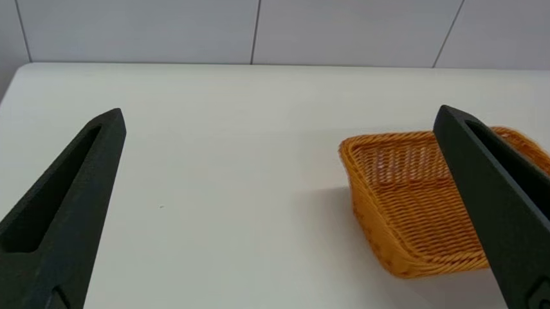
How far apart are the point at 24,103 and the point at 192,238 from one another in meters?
0.345

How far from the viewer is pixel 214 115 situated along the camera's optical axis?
653mm

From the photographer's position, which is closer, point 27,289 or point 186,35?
point 27,289

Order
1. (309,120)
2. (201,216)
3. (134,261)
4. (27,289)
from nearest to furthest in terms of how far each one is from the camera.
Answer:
(27,289), (134,261), (201,216), (309,120)

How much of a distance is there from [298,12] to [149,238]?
0.473 metres

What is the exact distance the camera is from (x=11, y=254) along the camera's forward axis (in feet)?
0.233

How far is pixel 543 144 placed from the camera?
754mm

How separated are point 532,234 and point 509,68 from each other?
1.007m

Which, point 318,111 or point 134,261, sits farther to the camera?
point 318,111

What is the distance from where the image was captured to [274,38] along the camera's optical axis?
0.757 meters

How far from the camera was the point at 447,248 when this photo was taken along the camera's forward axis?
51.3cm

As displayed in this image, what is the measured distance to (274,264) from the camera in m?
0.477

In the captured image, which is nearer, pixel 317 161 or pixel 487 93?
pixel 317 161

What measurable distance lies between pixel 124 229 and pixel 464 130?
435 mm

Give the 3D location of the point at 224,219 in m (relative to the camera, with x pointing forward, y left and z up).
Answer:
(0.509, 0.062, -0.079)

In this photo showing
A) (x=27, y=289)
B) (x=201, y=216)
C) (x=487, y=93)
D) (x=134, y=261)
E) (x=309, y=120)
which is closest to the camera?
(x=27, y=289)

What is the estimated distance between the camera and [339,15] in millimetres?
755

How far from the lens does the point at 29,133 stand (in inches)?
21.86

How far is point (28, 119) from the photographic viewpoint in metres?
0.574

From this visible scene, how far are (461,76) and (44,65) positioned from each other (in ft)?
2.668

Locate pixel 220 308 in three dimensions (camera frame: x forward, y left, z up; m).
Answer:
(0.428, 0.056, -0.157)

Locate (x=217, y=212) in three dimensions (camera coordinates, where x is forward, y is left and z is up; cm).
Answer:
(51.5, 7.2, -7.2)

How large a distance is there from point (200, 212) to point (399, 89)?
1.598 feet
